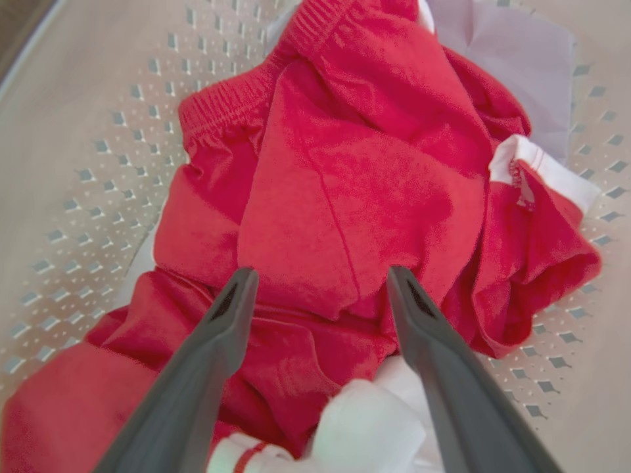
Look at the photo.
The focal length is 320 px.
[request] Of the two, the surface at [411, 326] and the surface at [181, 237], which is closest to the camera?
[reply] the surface at [411, 326]
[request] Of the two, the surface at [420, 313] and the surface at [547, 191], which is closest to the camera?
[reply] the surface at [420, 313]
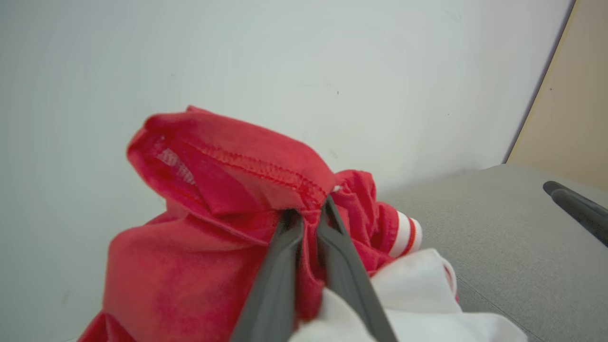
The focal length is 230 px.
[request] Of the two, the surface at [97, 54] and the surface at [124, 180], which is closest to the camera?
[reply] the surface at [97, 54]
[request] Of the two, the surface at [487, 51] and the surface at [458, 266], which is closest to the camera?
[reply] the surface at [458, 266]
